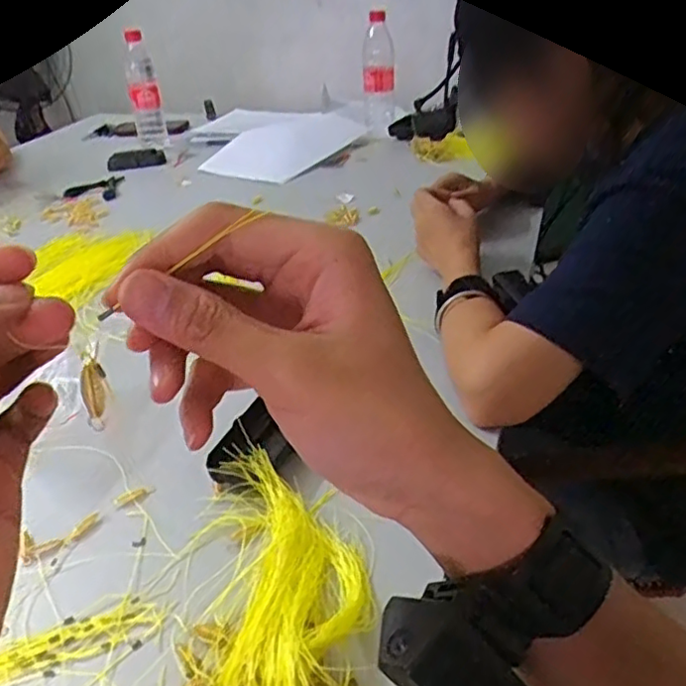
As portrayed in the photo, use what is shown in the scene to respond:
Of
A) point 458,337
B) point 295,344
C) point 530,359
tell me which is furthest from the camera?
point 458,337

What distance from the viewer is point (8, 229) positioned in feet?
3.16

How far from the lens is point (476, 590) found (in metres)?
0.25

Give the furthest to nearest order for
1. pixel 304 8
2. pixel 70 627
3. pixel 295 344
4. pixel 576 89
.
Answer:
pixel 304 8 → pixel 576 89 → pixel 70 627 → pixel 295 344

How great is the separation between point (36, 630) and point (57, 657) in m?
0.03

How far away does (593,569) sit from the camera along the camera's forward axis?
25.0 centimetres

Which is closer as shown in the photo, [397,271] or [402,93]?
[397,271]

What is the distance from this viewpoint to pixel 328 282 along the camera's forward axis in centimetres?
23.1

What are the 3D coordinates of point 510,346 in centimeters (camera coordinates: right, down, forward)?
(13.1, 0.3, 50.5)

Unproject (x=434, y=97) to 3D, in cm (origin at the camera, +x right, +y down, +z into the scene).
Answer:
(9.9, -26.4, 69.1)

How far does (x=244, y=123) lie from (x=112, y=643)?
1065 millimetres

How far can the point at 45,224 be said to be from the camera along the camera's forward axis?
96.9 centimetres

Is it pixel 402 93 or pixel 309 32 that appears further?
pixel 309 32

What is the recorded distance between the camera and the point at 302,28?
5.759ft

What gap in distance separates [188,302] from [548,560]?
0.17 m

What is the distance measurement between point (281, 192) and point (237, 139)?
9.51 inches

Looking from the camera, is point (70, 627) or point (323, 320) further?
point (70, 627)

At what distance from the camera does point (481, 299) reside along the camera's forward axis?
1.837 feet

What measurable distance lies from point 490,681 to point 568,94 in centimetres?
62.3

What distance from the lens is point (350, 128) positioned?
1164 millimetres

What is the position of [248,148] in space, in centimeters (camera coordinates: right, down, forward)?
(-16.8, -34.6, 114.3)

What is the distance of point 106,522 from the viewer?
465 mm
